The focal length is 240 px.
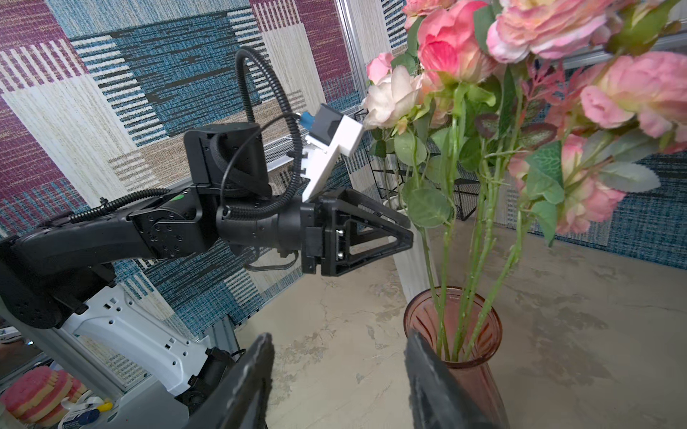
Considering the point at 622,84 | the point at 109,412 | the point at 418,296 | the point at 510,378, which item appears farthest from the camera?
the point at 109,412

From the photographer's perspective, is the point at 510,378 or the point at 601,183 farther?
the point at 510,378

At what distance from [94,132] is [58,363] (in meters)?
0.493

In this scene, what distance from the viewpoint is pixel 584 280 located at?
47.5 cm

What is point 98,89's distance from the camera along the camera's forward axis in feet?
1.698

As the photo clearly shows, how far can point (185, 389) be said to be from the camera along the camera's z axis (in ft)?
1.233

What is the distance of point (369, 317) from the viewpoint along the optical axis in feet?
1.881

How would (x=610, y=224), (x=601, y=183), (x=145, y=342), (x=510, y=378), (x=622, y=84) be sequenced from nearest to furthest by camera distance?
(x=622, y=84)
(x=601, y=183)
(x=145, y=342)
(x=510, y=378)
(x=610, y=224)

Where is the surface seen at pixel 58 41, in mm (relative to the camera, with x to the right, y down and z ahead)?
(-554, -315, 475)

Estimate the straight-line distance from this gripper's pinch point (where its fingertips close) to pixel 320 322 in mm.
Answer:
559

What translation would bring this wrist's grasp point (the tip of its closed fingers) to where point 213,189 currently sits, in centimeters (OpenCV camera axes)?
(-11.7, -7.0, 13.2)

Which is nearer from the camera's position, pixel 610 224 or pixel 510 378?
pixel 510 378

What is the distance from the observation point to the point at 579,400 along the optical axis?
339 millimetres

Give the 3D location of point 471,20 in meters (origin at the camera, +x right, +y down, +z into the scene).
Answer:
(0.094, -0.128, 0.172)

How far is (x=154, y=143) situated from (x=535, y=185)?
73.7 cm

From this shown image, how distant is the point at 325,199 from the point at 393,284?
18.65 inches

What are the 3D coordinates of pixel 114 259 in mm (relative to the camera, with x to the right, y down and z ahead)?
(-237, 47, 254)

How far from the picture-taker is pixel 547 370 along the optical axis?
14.93 inches

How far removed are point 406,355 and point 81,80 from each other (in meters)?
0.762

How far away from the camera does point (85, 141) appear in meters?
0.522

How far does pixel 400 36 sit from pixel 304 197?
65.7cm

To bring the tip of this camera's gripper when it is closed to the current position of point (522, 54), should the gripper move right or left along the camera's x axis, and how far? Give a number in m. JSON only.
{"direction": "right", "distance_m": 0.124}

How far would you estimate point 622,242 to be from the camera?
20.02 inches

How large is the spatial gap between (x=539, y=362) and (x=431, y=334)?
9.49 inches

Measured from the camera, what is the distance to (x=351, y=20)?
0.771 metres

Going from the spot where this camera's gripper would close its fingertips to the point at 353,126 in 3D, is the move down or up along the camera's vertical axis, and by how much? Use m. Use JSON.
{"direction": "up", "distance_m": 0.124}

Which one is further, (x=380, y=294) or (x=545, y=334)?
(x=380, y=294)
